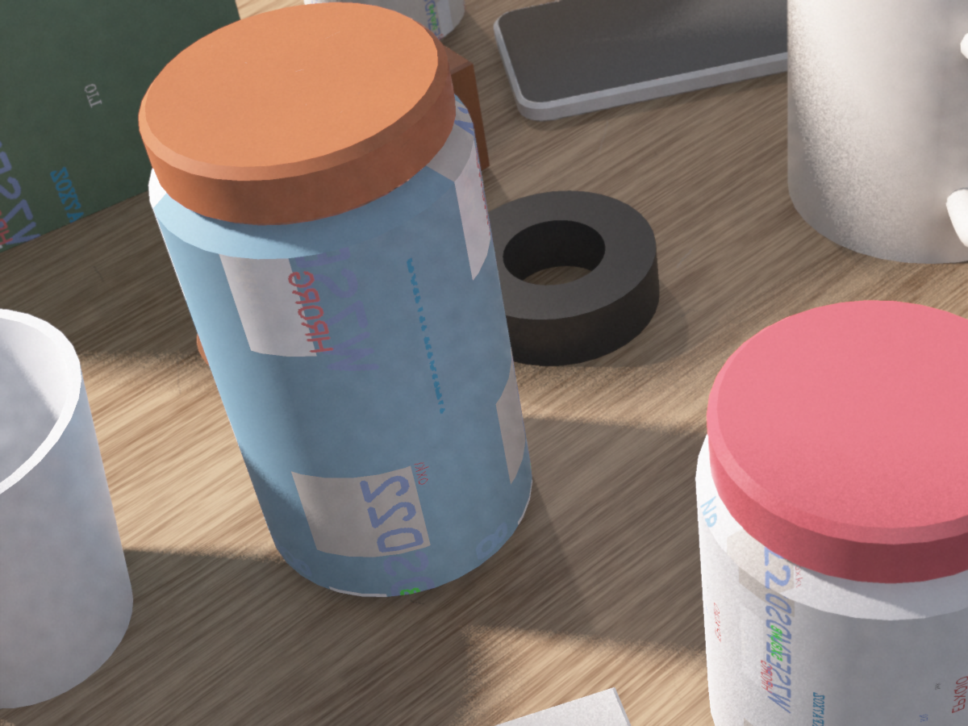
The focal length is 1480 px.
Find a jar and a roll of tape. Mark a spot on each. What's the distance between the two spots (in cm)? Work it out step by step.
Jar: pixel (344, 289), depth ≈ 31.5 cm
Roll of tape: pixel (585, 302), depth ≈ 43.8 cm
Offset in the image plane ≈ 6.0 cm
Depth offset = 43.8 - 31.5 = 12.3 cm
Distance = √(offset in the image plane² + depth offset²) = √(6.0² + 12.3²) = 13.7 cm
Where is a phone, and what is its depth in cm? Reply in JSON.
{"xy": [635, 51], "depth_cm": 55.7}
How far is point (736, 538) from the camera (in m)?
0.284
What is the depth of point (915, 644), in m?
0.273
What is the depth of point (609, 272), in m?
0.447
